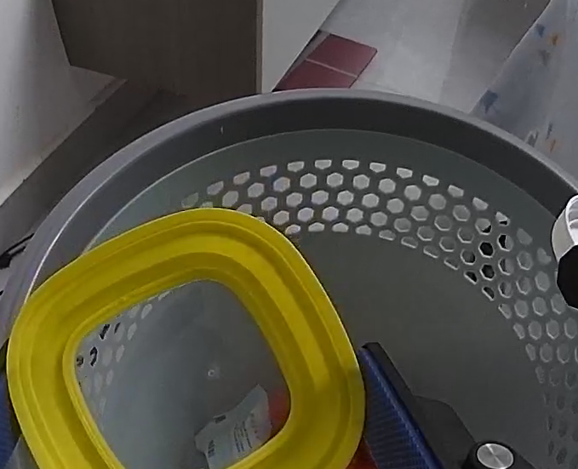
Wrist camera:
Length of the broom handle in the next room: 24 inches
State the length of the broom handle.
The broom handle is 24 inches long.

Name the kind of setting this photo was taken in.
Indoors, in a room

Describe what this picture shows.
A yellow rounded-square frame with a clear centre is held by blue gripper fingers over a grey basket with honeycomb-shaped holes.

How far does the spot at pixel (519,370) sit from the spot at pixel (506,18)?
Looks like 135.1 cm.

